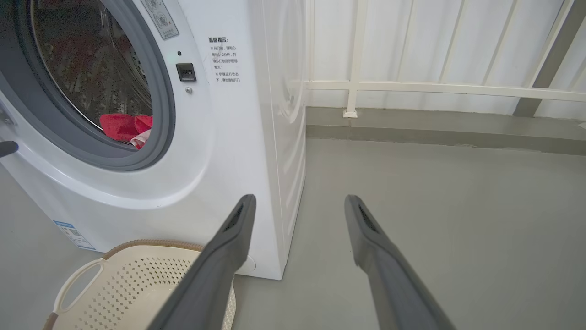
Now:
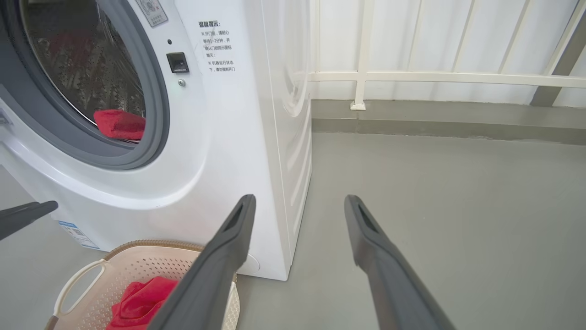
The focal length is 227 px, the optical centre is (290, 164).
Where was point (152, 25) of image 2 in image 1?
[163, 38]
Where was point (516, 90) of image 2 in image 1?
[500, 101]
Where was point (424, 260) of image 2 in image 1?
[411, 260]
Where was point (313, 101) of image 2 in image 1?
[307, 108]
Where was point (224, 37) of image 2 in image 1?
[231, 52]
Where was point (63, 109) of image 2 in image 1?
[67, 111]
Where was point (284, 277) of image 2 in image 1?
[279, 277]
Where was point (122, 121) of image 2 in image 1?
[128, 124]
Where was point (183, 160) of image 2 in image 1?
[185, 162]
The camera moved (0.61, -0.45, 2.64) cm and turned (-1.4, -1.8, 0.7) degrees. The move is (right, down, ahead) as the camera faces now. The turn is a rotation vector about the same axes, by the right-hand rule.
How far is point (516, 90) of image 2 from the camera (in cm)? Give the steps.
In image 1: (500, 101)
Lens distortion: too large to triangulate
Estimated depth ≈ 106.1 cm
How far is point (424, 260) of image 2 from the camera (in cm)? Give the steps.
In image 1: (411, 260)
Lens distortion: small
Without the rotation = (411, 260) rotated by (1.4, 1.8, -0.7) degrees = (420, 254)
Parallax in y = 254 - 260 = -6 px, too small to triangulate
Estimated depth ≈ 54.1 cm
